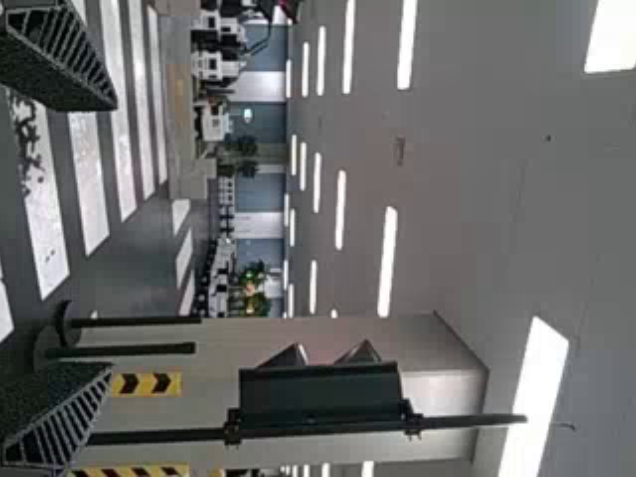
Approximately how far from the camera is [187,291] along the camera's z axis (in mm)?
8207

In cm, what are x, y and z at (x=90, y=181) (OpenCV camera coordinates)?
(-175.1, -43.7, 315.8)

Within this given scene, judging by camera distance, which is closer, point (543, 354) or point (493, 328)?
point (543, 354)

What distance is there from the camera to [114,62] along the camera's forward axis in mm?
3721

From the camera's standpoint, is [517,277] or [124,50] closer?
[517,277]

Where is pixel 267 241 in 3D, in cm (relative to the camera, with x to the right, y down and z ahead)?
(-181.1, 10.4, 1508.2)

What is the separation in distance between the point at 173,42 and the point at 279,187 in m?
8.506

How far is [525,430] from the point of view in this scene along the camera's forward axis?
95.74 inches

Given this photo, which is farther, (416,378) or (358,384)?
(416,378)

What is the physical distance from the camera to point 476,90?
2.869 m

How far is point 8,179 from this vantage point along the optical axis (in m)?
2.041

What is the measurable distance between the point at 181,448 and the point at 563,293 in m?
2.318

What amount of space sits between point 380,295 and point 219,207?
10674 mm

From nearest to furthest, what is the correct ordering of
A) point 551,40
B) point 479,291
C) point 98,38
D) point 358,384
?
point 358,384
point 551,40
point 479,291
point 98,38

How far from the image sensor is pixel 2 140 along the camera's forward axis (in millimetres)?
1991

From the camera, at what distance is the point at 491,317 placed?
2.745 m

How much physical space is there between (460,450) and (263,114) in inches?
503.70

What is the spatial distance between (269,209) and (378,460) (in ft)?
40.825

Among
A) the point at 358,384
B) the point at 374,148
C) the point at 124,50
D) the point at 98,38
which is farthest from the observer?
the point at 374,148

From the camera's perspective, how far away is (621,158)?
5.962ft

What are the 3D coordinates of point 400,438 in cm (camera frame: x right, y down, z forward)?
(52.6, 129.5, 284.3)

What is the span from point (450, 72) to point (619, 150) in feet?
5.467

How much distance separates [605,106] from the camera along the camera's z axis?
6.198 feet
